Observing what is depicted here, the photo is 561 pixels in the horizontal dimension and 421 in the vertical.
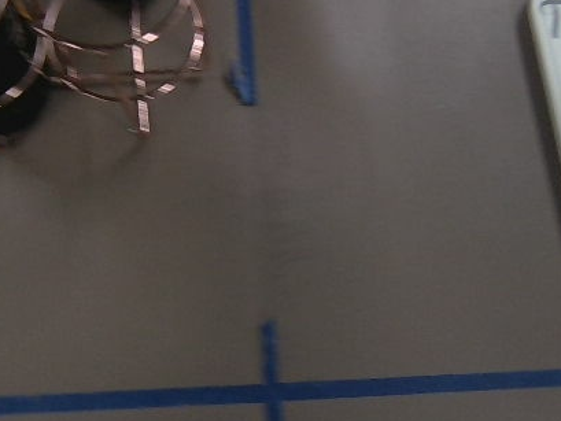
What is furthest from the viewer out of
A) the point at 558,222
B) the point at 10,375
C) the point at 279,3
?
the point at 279,3

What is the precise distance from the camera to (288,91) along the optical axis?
417 mm

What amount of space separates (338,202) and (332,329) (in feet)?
0.26

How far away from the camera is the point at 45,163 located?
1.293 feet

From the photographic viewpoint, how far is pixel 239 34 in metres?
0.42

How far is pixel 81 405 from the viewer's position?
0.36m

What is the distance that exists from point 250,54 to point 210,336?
0.18 m

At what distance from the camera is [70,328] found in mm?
372

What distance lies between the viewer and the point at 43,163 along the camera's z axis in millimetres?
394

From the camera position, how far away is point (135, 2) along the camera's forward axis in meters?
0.42

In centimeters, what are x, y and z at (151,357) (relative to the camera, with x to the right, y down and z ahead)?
(-7.4, 8.4, 37.0)

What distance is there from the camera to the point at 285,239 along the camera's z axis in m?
0.39

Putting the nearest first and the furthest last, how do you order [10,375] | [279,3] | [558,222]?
[10,375] < [558,222] < [279,3]

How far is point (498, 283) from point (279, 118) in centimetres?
17.0

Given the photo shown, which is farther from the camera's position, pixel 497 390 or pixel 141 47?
pixel 141 47

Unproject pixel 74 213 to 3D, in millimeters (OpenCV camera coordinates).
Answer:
(-125, 2, 388)

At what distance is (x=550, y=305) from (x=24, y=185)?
329 millimetres

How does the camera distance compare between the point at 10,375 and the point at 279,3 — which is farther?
the point at 279,3

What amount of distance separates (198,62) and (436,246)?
0.19m

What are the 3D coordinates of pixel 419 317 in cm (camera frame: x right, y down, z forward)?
(8.2, 6.3, 38.6)

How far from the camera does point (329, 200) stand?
0.40 meters

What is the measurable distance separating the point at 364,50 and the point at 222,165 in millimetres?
126
